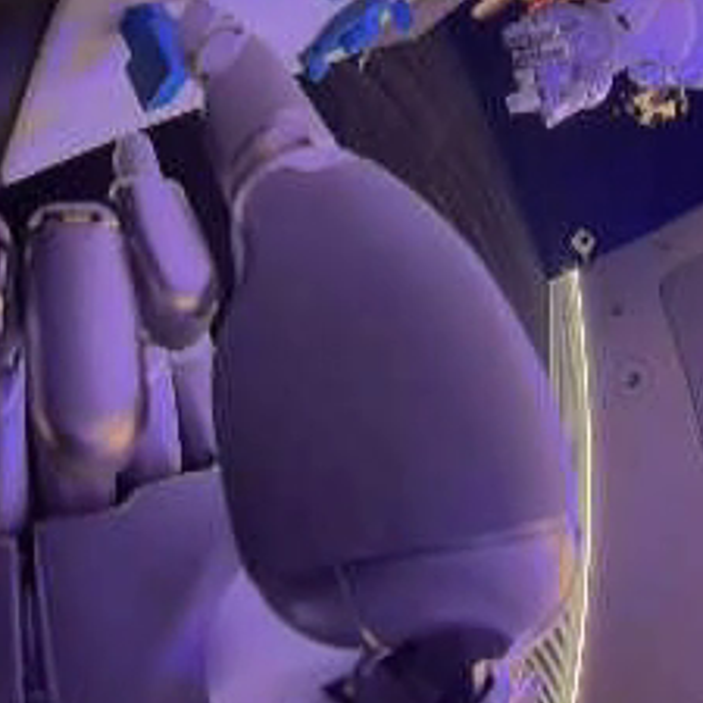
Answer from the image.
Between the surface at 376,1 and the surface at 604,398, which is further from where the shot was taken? the surface at 604,398
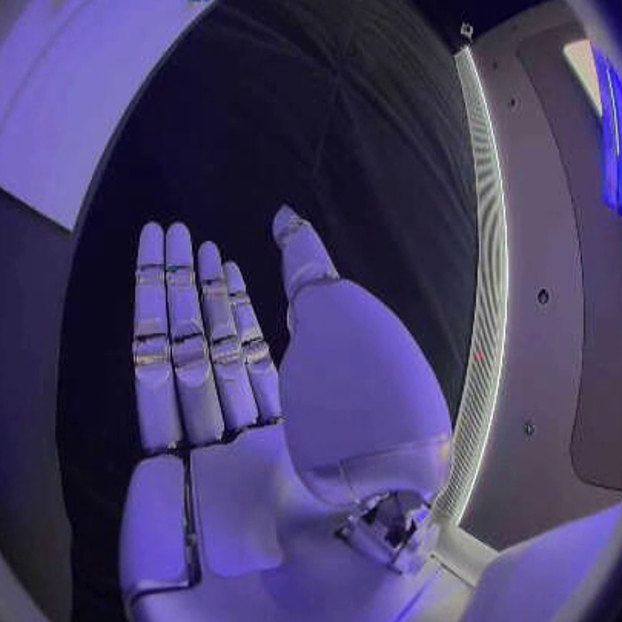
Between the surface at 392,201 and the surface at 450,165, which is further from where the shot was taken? the surface at 450,165
